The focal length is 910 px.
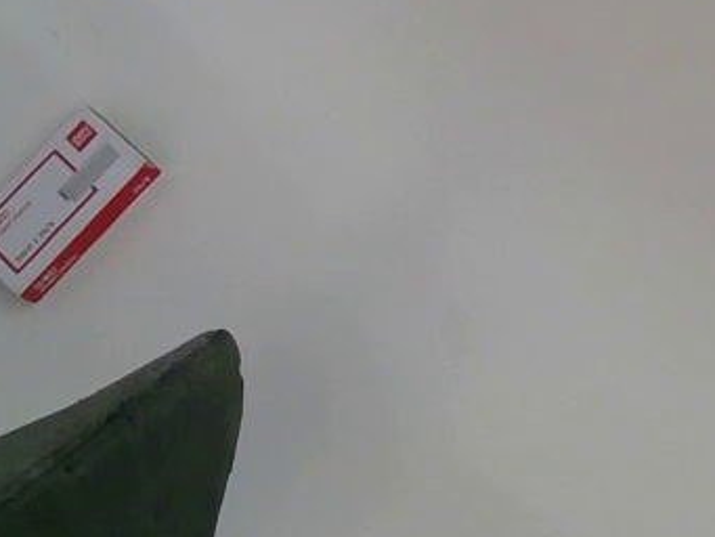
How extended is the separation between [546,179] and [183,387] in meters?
0.23

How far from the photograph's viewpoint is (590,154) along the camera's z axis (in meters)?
0.33

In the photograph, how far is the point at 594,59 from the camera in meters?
0.34

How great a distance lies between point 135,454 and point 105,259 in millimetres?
262

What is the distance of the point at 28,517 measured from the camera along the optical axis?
92 millimetres

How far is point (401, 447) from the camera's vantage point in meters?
0.32

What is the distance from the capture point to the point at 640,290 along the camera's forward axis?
313mm

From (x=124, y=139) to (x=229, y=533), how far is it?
15.7cm

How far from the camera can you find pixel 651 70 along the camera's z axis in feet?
1.08

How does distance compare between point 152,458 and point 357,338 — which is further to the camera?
point 357,338

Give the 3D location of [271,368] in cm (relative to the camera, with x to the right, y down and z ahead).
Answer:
(-2.9, 3.6, 34.2)

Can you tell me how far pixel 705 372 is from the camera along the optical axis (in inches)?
11.87

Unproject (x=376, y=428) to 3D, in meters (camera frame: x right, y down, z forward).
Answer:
(0.008, 0.057, 0.327)

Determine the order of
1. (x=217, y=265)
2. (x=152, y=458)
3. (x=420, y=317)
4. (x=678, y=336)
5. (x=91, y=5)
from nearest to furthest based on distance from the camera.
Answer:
(x=152, y=458) < (x=678, y=336) < (x=420, y=317) < (x=217, y=265) < (x=91, y=5)

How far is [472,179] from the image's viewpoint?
337 millimetres

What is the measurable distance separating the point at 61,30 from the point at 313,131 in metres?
0.12

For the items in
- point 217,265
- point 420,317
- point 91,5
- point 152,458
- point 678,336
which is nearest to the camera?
point 152,458

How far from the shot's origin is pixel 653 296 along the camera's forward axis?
312 millimetres

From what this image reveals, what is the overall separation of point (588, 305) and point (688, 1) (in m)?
0.12

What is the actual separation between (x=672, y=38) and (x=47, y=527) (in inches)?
11.82

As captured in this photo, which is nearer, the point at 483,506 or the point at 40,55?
the point at 483,506

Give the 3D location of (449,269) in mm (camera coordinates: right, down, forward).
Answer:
(35, 0, 332)

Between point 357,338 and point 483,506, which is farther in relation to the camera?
point 357,338
